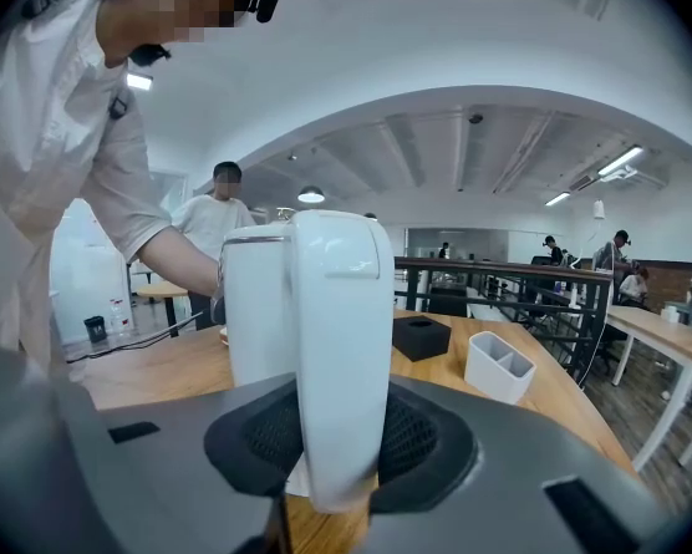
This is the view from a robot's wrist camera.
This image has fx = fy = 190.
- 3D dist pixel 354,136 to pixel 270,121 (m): 2.50
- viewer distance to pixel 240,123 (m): 1.85
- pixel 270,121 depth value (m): 1.58
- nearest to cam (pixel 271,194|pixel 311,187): pixel 311,187
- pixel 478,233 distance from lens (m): 5.30
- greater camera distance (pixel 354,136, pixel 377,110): pixel 354,136
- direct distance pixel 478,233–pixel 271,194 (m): 6.80
